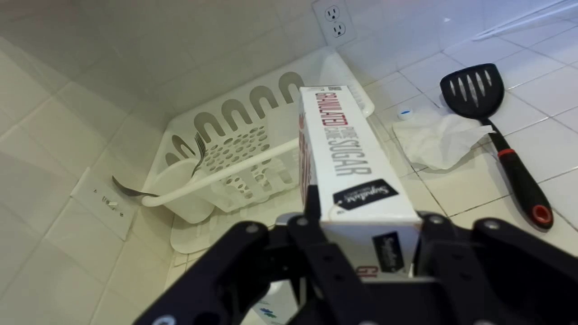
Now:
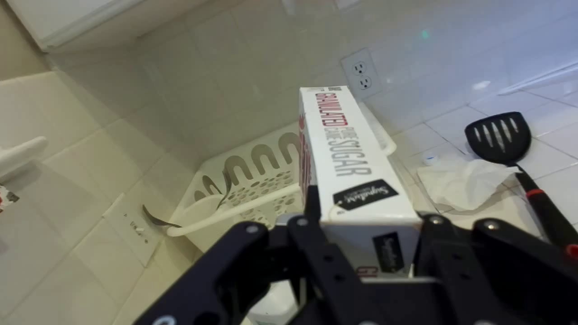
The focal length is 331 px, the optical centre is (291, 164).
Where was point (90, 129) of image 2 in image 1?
[40, 99]
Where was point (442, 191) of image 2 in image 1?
[418, 148]
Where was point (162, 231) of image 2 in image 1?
[137, 201]
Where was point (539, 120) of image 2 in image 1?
[511, 70]
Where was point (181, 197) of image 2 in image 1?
[152, 161]
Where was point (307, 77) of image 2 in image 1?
[278, 24]
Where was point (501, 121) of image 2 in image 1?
[476, 73]
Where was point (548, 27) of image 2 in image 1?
out of view
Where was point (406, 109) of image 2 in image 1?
[381, 57]
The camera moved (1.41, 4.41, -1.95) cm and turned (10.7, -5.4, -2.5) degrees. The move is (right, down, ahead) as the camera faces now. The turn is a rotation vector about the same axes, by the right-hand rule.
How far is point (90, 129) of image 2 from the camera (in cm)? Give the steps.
In image 1: (40, 99)
Lens distortion: small
Corrected for the turn = (40, 99) rotated by (-10.7, 5.4, 2.5) degrees = (92, 154)
Parallax in y = 154 − 129 = 25 px
Pixels from centre = 154 − 164 = -10 px
Depth = (focal length × move down − pixels from centre × move ahead) / parallax = (331 × 4.41 − (-10) × (-1.95)) / 25 = (1459.71 − 19.5) / 25 = 1440.21 / 25 = 57.6 cm
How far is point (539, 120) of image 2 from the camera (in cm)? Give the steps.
In image 1: (511, 70)
Lens distortion: small
Corrected for the turn = (511, 70) rotated by (-10.7, 5.4, 2.5) degrees = (553, 141)
Parallax in y = 141 − 120 = 21 px
Pixels from centre = 141 − 164 = -23 px
Depth = (focal length × move down − pixels from centre × move ahead) / parallax = (331 × 4.41 − (-23) × (-1.95)) / 21 = (1459.71 − 44.85) / 21 = 1414.86 / 21 = 67.4 cm
